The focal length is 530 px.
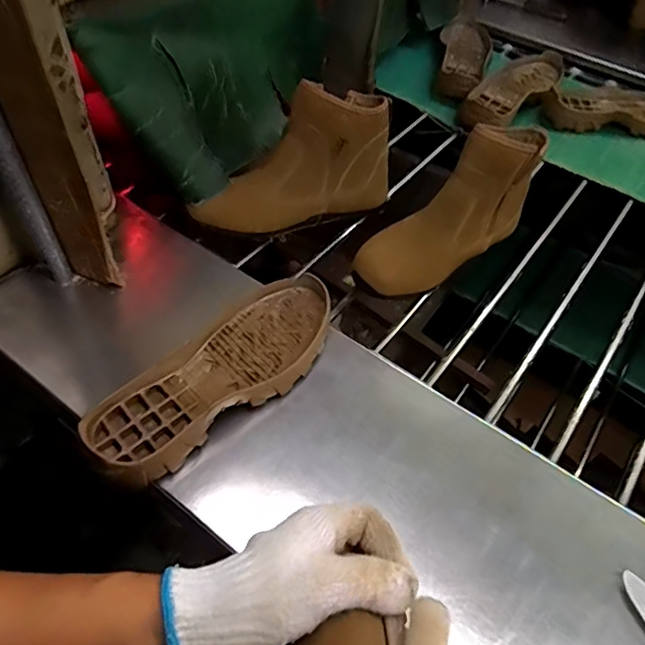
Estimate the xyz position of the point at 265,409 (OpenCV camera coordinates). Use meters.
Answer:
(-0.056, 0.087, 0.523)

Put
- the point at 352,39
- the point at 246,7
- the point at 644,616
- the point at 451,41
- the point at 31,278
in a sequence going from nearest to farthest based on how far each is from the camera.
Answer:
the point at 644,616 < the point at 31,278 < the point at 246,7 < the point at 352,39 < the point at 451,41

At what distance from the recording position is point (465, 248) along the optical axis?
2.098ft

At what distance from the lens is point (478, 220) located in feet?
2.063

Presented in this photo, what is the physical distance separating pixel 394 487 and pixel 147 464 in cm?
21.2

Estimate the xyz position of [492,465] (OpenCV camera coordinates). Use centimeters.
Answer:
(15.3, 12.9, 47.6)

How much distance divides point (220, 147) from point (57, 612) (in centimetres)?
55.6

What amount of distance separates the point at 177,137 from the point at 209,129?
5.3 cm

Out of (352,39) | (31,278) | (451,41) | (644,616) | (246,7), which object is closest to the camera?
(644,616)

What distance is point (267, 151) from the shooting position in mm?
739

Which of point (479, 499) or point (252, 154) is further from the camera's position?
point (252, 154)

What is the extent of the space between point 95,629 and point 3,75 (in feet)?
1.342

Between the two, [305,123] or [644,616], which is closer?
[644,616]

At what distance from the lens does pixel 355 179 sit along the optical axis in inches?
26.75

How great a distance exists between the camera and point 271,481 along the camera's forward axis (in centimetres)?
46.5

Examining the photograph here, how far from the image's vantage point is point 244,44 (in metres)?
0.673

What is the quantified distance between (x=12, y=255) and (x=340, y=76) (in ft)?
1.834

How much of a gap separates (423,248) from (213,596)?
44.6 cm

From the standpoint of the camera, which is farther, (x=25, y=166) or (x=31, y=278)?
(x=31, y=278)

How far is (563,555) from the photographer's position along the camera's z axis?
44.1cm

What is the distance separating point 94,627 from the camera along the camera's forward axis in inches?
11.49

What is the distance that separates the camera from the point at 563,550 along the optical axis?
0.444 meters

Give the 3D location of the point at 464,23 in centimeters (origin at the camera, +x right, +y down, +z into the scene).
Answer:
(28.7, -60.6, 107.6)
